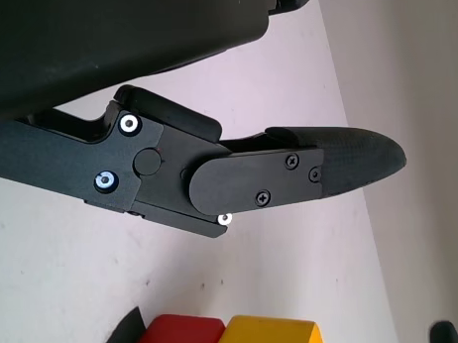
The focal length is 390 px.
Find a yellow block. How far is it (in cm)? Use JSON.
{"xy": [251, 339], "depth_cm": 18.5}
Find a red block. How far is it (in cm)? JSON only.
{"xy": [173, 337], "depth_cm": 20.2}
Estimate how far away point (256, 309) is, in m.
0.312
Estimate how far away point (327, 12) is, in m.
0.527
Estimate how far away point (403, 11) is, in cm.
49.1
